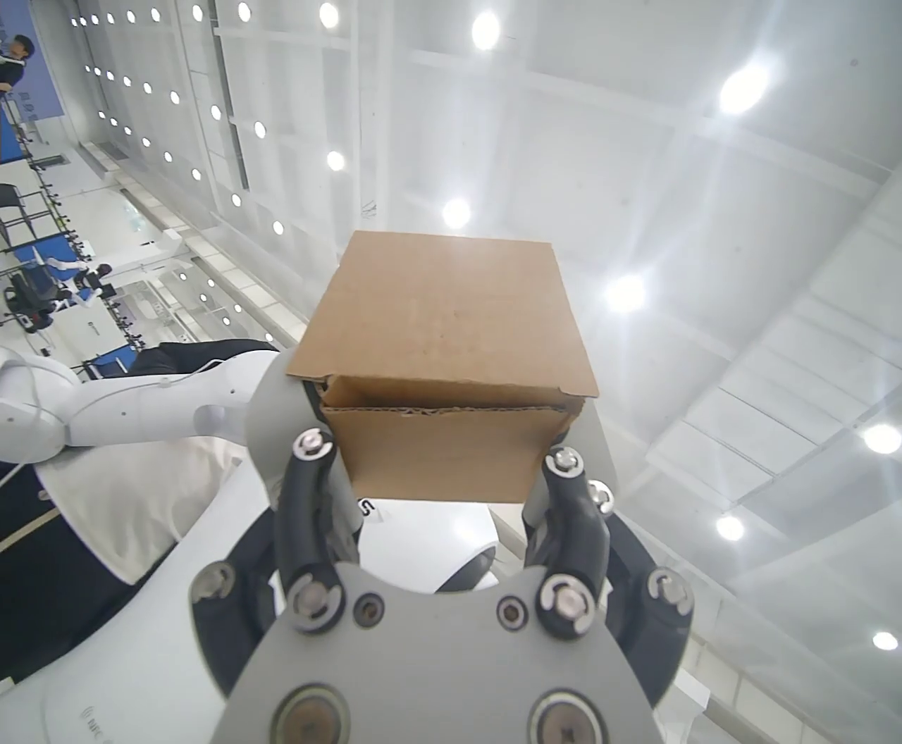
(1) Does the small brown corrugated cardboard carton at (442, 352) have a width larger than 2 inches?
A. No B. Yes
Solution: B. Yes
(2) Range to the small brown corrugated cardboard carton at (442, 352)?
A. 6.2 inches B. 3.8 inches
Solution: B. 3.8 inches
